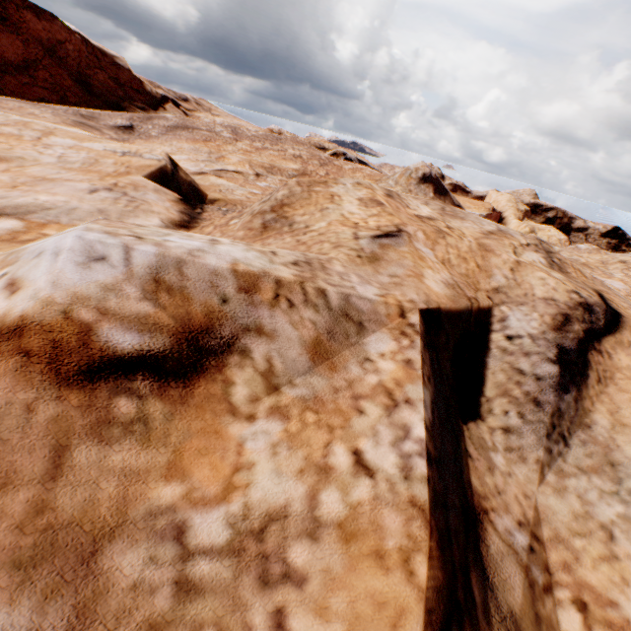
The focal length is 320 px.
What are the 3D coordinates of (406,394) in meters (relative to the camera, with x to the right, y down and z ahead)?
(0.91, 0.79, 3.14)

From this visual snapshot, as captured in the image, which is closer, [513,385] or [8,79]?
[513,385]

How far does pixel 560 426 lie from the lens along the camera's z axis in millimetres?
4512

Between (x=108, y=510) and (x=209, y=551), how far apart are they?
2.47 ft

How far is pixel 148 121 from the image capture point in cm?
1819

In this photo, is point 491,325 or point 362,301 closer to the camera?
point 362,301

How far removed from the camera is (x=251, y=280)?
3580 mm

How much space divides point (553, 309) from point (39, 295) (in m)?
7.27

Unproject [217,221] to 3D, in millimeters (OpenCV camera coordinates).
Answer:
(-2395, -2299, 7703)

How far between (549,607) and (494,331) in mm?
3545

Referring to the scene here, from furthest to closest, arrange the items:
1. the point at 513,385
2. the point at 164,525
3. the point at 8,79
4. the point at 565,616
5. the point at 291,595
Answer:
the point at 8,79
the point at 513,385
the point at 565,616
the point at 164,525
the point at 291,595

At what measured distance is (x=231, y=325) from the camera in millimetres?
3301

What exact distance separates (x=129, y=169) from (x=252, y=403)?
8.51m

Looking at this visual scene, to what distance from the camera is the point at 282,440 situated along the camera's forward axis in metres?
2.80

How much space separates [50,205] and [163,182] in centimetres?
385

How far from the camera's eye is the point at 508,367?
5004 millimetres

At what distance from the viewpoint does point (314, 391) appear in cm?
318

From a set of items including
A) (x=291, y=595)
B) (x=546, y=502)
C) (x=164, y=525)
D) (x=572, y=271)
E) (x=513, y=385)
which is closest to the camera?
(x=291, y=595)

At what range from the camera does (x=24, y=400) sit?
2.29 metres

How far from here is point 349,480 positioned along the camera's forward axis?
2527 millimetres

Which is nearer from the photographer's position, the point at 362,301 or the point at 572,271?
the point at 362,301

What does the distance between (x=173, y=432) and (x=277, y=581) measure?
4.37 ft

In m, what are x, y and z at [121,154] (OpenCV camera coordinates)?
(-5.65, -4.70, 9.20)
